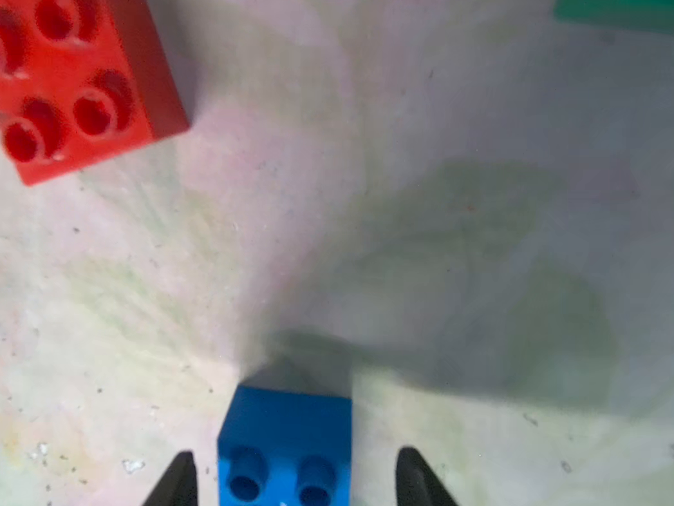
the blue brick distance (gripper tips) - 0.8 centimeters
